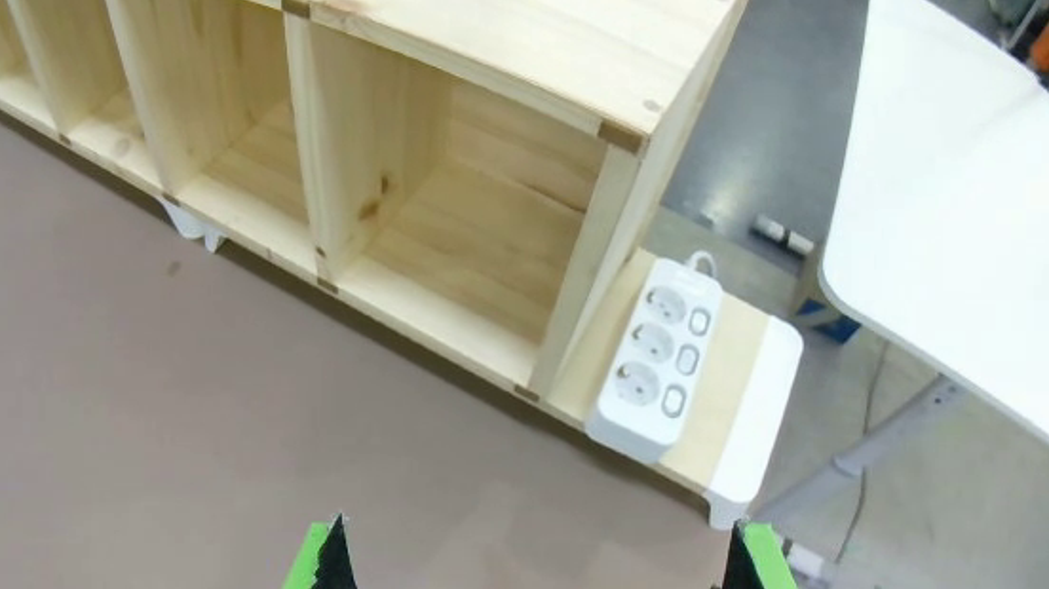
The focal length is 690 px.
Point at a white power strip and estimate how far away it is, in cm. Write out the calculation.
Pixel: (660, 356)
Edge pixels: (618, 344), (696, 377)
Apparent size = sqrt((696 - 618)^2 + (377 - 344)^2) = 85 px
True size ≈ 6.9 cm
Depth = focal length * true size / apparent size = 690 * 6.9 / 85 = 56.0 cm
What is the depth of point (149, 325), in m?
0.588
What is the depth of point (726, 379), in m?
0.589
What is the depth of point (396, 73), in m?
0.473
